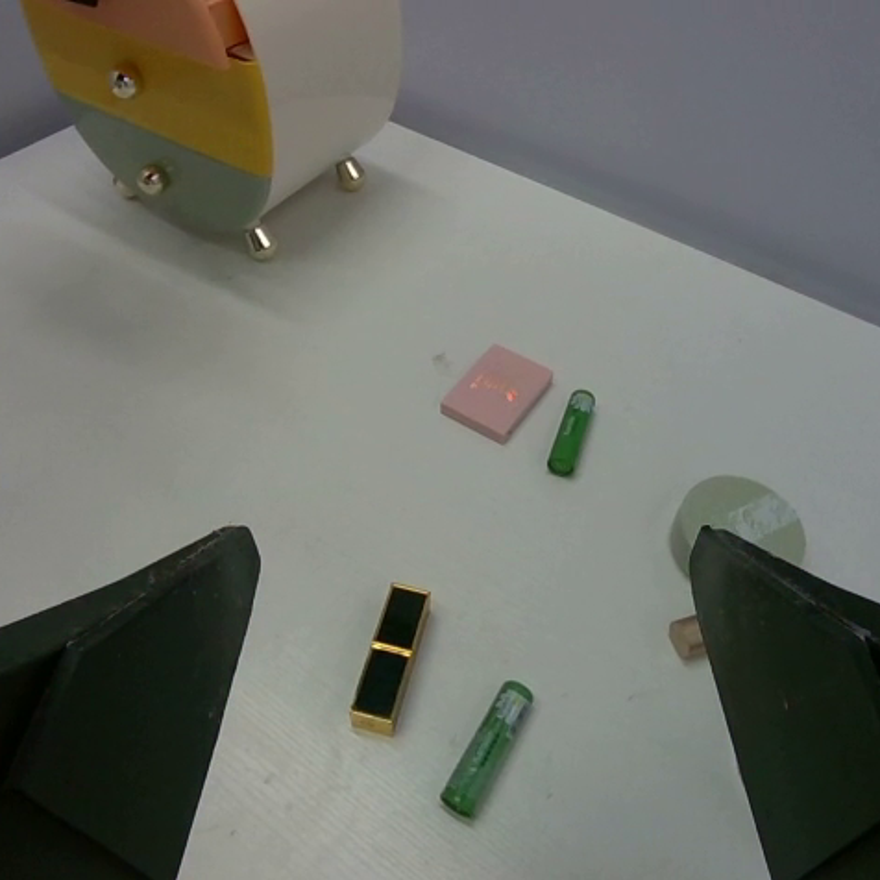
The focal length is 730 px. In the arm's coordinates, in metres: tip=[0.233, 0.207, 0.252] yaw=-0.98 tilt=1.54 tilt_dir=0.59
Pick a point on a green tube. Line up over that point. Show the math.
Green tube: at (488, 749)
Going straight down, the gripper lands at: (436, 824)
Error right in the picture ≈ 0.024 m
Error up in the picture ≈ 0.031 m
Picture right, in the arm's axes = (cos(yaw), sin(yaw)) = (cos(-0.98), sin(-0.98)) = (0.557, -0.830)
Picture up, in the arm's axes = (-sin(yaw), cos(yaw)) = (0.830, 0.557)
Move = error right × picture right + error up × picture up = 0.024 × (0.557, -0.830) + 0.031 × (0.830, 0.557) = (0.039, -0.003) m
Goal = tip + move = (0.233, 0.207) + (0.039, -0.003) = (0.272, 0.204) m
Length of the move = √(0.039² + (-0.003)²) = 0.039 m
Lined up before moving (within 0.02 m)? 0.039 ≥ 0.02, so no
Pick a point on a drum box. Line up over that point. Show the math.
Drum box: at (256, 95)
Going straight down, the gripper lands at: (436, 824)
Error right in the picture ≈ -0.133 m
Error up in the picture ≈ 0.389 m
Picture right, in the arm's axes = (cos(yaw), sin(yaw)) = (cos(-0.98), sin(-0.98)) = (0.557, -0.830)
Picture up, in the arm's axes = (-sin(yaw), cos(yaw)) = (0.830, 0.557)
Move = error right × picture right + error up × picture up = -0.133 × (0.557, -0.830) + 0.389 × (0.830, 0.557) = (0.249, 0.327) m
Goal = tip + move = (0.233, 0.207) + (0.249, 0.327) = (0.482, 0.534) m
Length of the move = √(0.249² + 0.327²) = 0.411 m
Lined up before moving (within 0.02 m)? 0.411 ≥ 0.02, so no
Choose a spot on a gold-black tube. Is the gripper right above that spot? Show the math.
Gold-black tube: at (387, 655)
Going straight down, the gripper lands at: (436, 824)
Error right in the picture ≈ -0.028 m
Error up in the picture ≈ 0.074 m
Picture right, in the arm's axes = (cos(yaw), sin(yaw)) = (cos(-0.98), sin(-0.98)) = (0.557, -0.830)
Picture up, in the arm's axes = (-sin(yaw), cos(yaw)) = (0.830, 0.557)
Move = error right × picture right + error up × picture up = -0.028 × (0.557, -0.830) + 0.074 × (0.830, 0.557) = (0.046, 0.064) m
Goal = tip + move = (0.233, 0.207) + (0.046, 0.064) = (0.279, 0.271) m
Length of the move = √(0.046² + 0.064²) = 0.079 m
Lined up (within 0.02 m)? 0.079 ≥ 0.02, so no
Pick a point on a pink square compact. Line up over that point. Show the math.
Pink square compact: at (498, 389)
Going straight down, the gripper lands at: (436, 824)
Error right in the picture ≈ 0.035 m
Error up in the picture ≈ 0.278 m
Picture right, in the arm's axes = (cos(yaw), sin(yaw)) = (cos(-0.98), sin(-0.98)) = (0.557, -0.830)
Picture up, in the arm's axes = (-sin(yaw), cos(yaw)) = (0.830, 0.557)
Move = error right × picture right + error up × picture up = 0.035 × (0.557, -0.830) + 0.278 × (0.830, 0.557) = (0.250, 0.126) m
Goal = tip + move = (0.233, 0.207) + (0.250, 0.126) = (0.483, 0.333) m
Length of the move = √(0.250² + 0.126²) = 0.280 m
Lined up before moving (within 0.02 m)? 0.280 ≥ 0.02, so no
